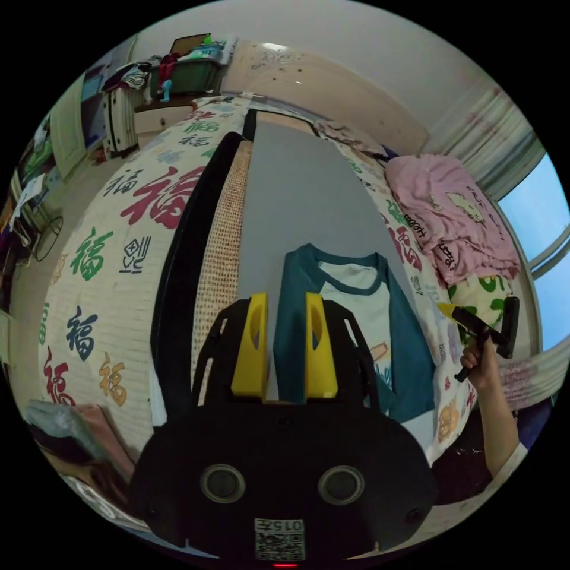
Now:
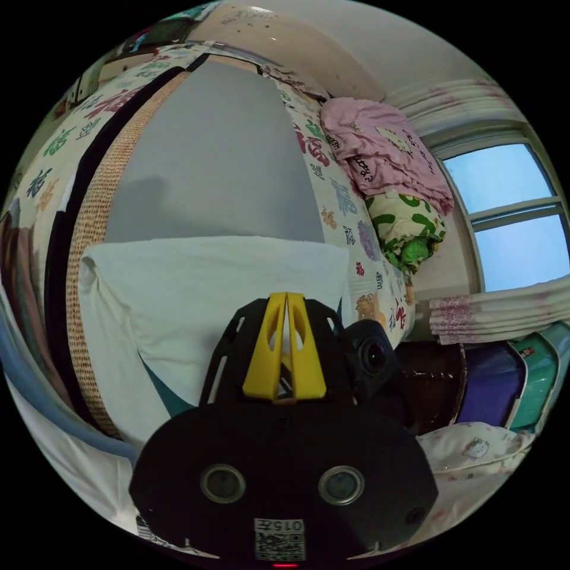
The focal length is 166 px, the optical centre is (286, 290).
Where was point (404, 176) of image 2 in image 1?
[482, 255]
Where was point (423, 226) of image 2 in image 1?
[499, 311]
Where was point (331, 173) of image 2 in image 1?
[424, 276]
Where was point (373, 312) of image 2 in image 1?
[450, 413]
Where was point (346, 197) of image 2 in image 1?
[437, 301]
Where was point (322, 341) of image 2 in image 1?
on the gripper
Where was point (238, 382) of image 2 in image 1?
on the gripper
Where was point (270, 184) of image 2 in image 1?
[393, 347]
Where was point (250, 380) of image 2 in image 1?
on the gripper
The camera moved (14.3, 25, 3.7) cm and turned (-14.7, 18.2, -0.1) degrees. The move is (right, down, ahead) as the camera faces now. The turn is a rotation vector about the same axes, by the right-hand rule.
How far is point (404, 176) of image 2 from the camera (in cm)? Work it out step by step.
Same point in image 1: (482, 255)
Lens distortion: too large to triangulate
Estimated depth ≈ 52.7 cm
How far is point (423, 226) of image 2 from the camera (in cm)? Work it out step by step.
Same point in image 1: (499, 311)
Lens distortion: too large to triangulate
Estimated depth ≈ 54.1 cm
